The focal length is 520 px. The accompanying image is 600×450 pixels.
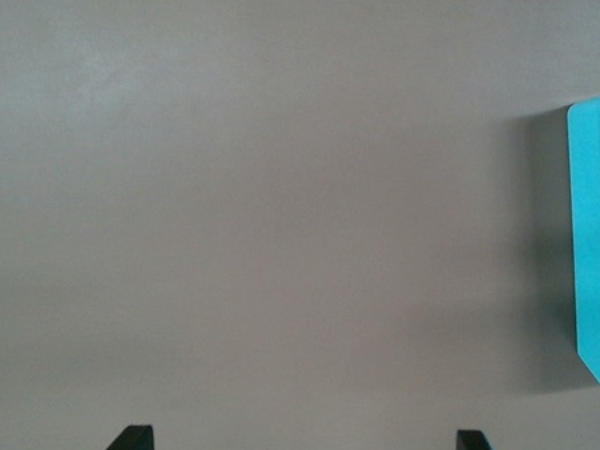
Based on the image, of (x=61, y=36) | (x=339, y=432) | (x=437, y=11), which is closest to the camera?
(x=437, y=11)

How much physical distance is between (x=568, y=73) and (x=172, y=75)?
425 mm

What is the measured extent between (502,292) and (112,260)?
0.455 meters

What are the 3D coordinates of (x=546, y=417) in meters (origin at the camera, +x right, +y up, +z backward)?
(0.307, -0.240, -0.606)

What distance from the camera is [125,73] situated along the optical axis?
574 millimetres

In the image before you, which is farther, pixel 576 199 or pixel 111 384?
pixel 111 384

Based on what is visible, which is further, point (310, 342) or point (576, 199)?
point (310, 342)

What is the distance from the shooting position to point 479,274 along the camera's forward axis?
0.582 meters

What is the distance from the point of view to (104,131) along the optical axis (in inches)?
23.10

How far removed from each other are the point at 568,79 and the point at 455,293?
0.872ft

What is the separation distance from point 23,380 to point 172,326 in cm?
20.2

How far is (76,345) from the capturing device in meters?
0.635

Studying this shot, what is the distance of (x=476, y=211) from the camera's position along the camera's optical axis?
22.44 inches

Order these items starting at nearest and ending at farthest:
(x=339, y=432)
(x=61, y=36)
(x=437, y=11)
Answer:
(x=437, y=11) < (x=61, y=36) < (x=339, y=432)

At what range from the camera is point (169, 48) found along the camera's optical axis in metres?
0.566

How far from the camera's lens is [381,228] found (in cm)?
58.2

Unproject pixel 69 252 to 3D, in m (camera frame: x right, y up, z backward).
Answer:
(-0.264, -0.032, -0.615)

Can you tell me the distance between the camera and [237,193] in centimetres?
58.7

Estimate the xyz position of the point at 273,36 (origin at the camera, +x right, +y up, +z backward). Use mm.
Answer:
(-27, 198, -555)

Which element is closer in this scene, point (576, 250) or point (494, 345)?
point (576, 250)

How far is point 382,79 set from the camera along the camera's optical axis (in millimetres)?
554

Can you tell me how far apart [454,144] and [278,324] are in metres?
0.288

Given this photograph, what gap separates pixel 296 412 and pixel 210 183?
0.972ft
